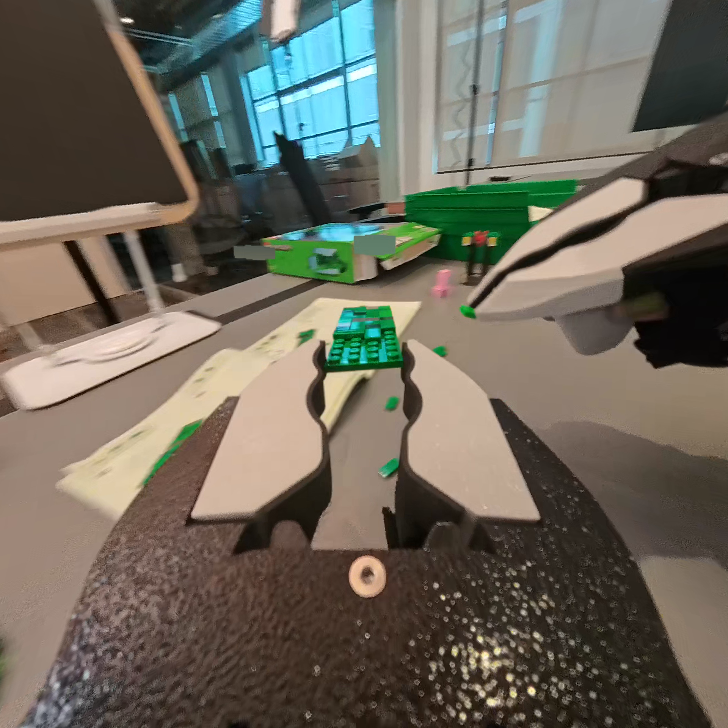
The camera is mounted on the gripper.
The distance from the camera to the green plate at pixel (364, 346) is 137 millimetres.
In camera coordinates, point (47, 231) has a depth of 321 millimetres.
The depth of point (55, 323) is 2620 millimetres.
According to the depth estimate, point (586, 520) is 62 millimetres from the camera.
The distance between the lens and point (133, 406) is 311 millimetres.
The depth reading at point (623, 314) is 128 millimetres.
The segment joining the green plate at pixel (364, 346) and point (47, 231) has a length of 403 millimetres.
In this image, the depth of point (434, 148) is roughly 3931 millimetres.
